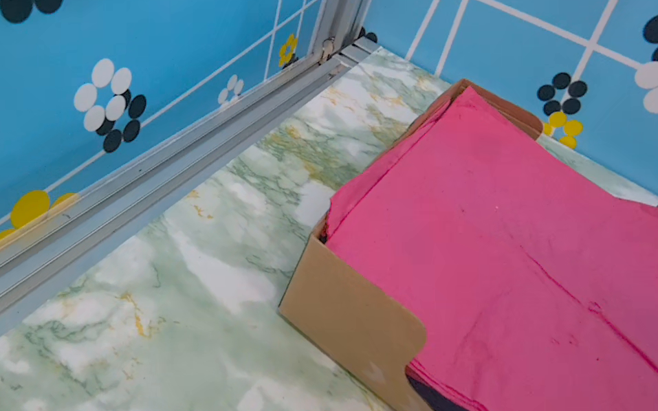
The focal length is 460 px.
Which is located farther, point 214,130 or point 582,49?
point 582,49

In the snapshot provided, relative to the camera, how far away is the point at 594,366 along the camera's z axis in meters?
0.235

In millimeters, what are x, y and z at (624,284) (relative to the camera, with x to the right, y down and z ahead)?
(154, 42, 281)

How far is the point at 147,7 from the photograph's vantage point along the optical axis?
28.5 centimetres

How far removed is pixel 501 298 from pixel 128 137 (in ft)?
0.858

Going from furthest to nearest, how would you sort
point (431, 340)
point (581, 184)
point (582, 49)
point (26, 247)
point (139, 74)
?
point (582, 49), point (581, 184), point (139, 74), point (26, 247), point (431, 340)

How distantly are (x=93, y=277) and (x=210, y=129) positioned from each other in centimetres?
19.7

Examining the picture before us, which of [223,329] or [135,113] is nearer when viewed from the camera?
[223,329]

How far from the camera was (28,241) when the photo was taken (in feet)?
0.822

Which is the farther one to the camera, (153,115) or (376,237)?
(153,115)

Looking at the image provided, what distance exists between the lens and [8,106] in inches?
8.80

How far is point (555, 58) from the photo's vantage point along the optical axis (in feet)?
1.572

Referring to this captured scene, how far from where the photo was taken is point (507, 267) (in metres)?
0.259

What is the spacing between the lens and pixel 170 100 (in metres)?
0.354

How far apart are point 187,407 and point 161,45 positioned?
0.229 m

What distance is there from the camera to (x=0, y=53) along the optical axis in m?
0.207

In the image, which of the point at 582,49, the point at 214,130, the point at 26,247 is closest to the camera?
the point at 26,247

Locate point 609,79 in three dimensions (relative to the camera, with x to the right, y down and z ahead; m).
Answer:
(0.236, -0.098, 0.468)

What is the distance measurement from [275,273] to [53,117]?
15.8cm

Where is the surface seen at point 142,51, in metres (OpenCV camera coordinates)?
(-0.125, -0.095, 0.299)

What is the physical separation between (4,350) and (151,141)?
205 mm

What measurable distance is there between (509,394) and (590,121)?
353 mm

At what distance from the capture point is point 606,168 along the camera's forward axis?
44.9cm
